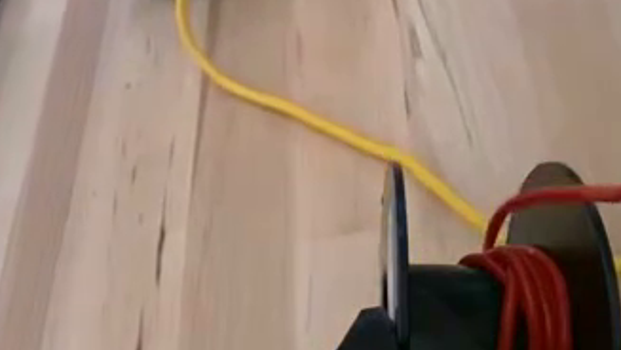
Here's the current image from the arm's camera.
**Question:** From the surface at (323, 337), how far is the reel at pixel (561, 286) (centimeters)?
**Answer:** Somewhere around 9.3 cm.

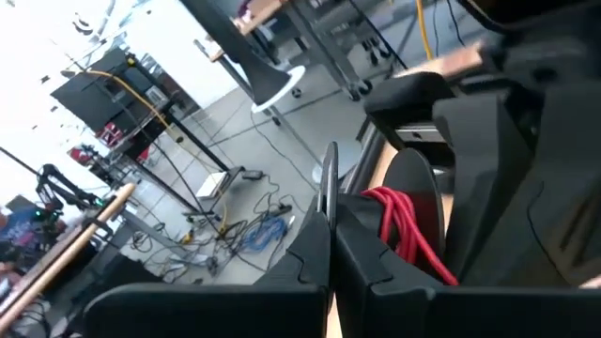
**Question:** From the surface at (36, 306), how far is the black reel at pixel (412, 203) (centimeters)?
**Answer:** Somewhere around 247.6 cm.

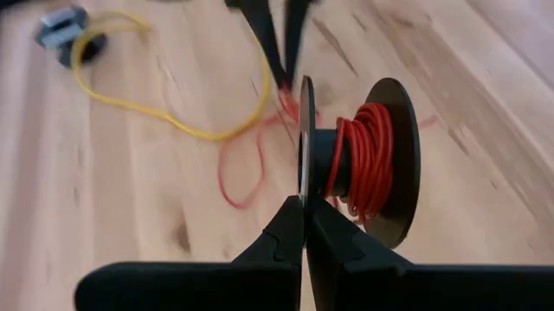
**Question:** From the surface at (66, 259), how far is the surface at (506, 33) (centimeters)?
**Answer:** Somewhere around 48.2 cm.

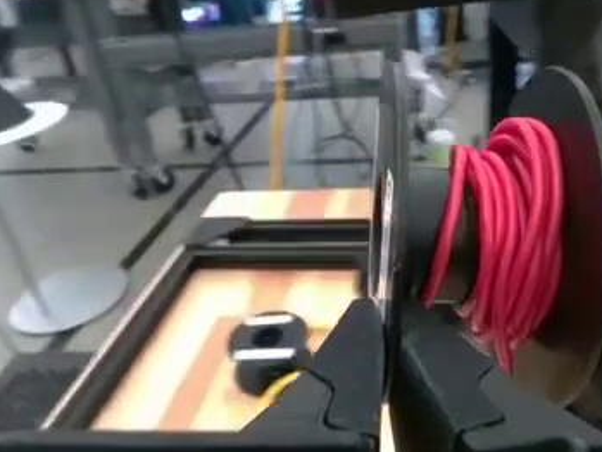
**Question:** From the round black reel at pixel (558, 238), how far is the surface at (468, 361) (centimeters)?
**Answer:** Somewhere around 4.2 cm.

